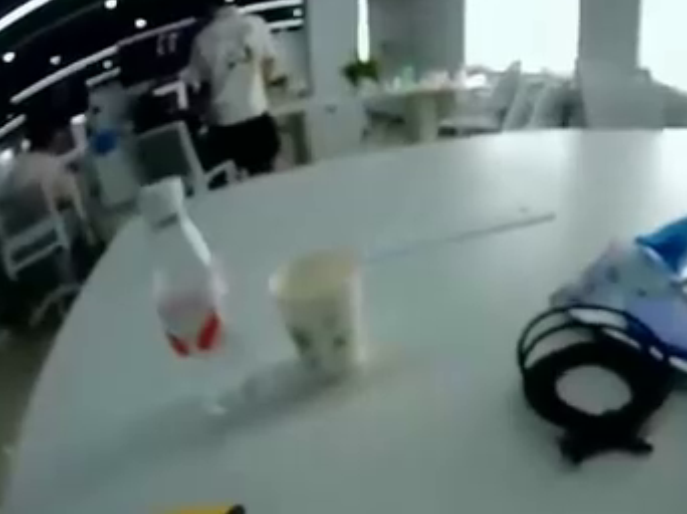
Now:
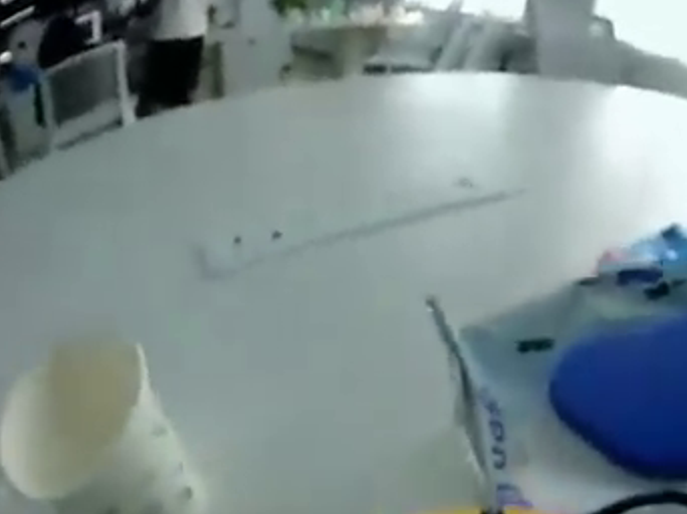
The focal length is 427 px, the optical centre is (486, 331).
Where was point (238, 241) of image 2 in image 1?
[372, 247]
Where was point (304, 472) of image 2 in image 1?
[424, 341]
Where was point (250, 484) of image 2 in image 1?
[392, 346]
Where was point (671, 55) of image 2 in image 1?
out of view
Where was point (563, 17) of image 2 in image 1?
[605, 69]
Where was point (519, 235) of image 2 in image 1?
[556, 239]
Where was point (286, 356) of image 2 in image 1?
[412, 297]
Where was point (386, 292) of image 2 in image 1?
[470, 268]
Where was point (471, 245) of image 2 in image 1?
[523, 245]
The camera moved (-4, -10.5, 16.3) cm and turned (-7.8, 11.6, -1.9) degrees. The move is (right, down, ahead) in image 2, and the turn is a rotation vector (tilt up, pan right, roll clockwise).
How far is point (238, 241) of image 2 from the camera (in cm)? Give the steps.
Same point in image 1: (372, 247)
Lens distortion: too large to triangulate
Depth by eye: about 28.5 cm
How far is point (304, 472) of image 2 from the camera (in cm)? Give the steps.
Same point in image 1: (424, 341)
Lens distortion: too large to triangulate
Depth by eye: about 17.2 cm
